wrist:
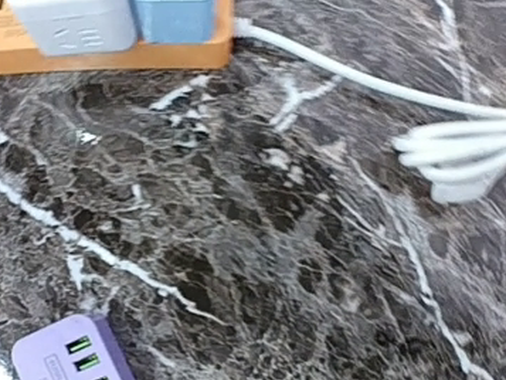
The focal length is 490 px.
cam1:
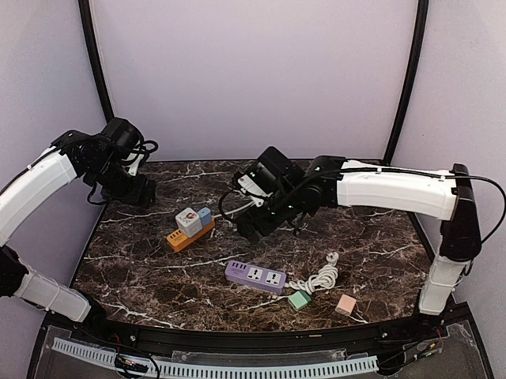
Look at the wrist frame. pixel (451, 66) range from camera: 31.4 cm.
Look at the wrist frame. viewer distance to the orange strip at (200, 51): 27.3 cm.
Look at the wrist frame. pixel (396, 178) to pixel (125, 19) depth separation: 6.1 cm.
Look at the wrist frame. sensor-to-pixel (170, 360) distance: 24.8 cm.
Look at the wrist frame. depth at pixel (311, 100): 29.5 cm.
